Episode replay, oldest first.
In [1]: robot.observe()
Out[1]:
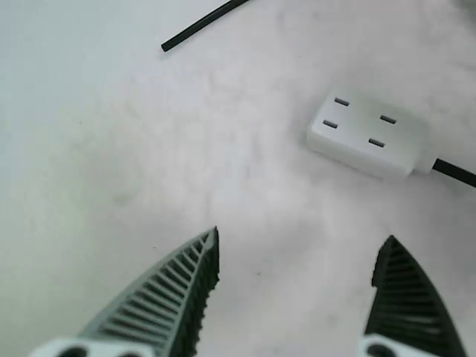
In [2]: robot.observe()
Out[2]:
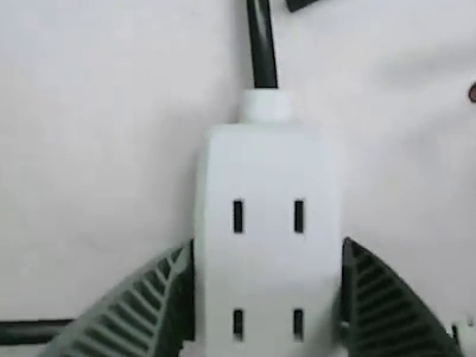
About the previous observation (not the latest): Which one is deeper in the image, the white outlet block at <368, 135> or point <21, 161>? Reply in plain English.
Of point <21, 161> and the white outlet block at <368, 135>, the one farther from the camera is point <21, 161>.

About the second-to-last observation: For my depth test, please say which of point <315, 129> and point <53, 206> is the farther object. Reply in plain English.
Between point <315, 129> and point <53, 206>, the more distant from the lens is point <53, 206>.

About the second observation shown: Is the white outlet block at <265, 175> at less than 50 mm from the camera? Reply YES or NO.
NO

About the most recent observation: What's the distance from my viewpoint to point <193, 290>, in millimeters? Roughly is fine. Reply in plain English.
Point <193, 290> sits 113 mm from the camera.

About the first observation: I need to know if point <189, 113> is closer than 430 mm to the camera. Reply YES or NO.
YES

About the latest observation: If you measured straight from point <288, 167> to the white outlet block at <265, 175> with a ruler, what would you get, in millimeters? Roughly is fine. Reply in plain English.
Point <288, 167> and the white outlet block at <265, 175> sit about 5 mm from each other.

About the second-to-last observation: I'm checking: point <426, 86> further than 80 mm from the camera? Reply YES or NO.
YES

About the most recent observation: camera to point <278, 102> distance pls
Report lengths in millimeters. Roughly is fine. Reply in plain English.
The distance between the lens and point <278, 102> is 114 mm.

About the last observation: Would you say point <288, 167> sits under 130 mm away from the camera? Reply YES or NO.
YES

